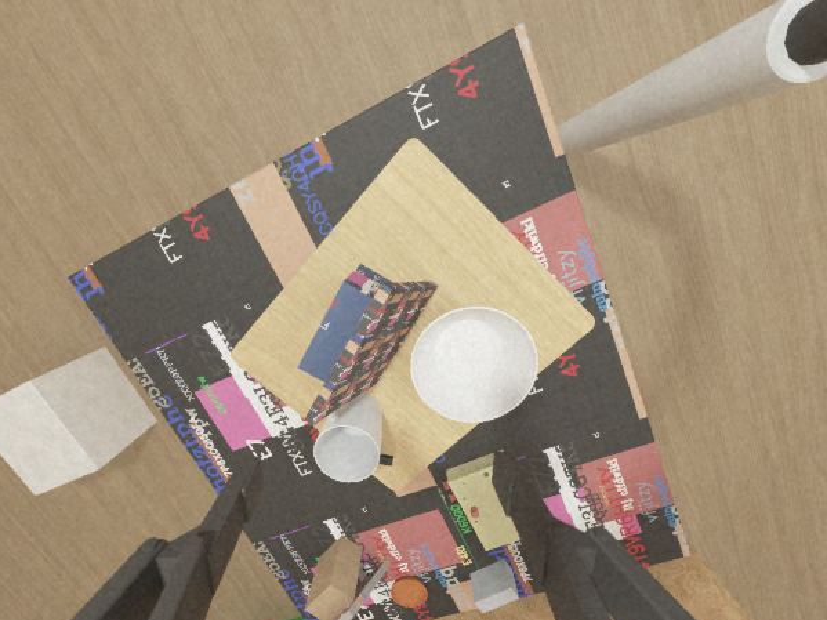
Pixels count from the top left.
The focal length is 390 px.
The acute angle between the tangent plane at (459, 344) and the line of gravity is 90°.
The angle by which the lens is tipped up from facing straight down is 15°.
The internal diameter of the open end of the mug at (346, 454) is 8cm.
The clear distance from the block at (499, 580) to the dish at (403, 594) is 8cm.
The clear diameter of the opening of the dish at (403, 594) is 6cm.
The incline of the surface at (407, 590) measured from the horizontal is 1°.
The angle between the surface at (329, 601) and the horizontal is 0°.
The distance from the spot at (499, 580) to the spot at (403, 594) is 18cm.
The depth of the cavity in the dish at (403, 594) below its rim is 1cm.
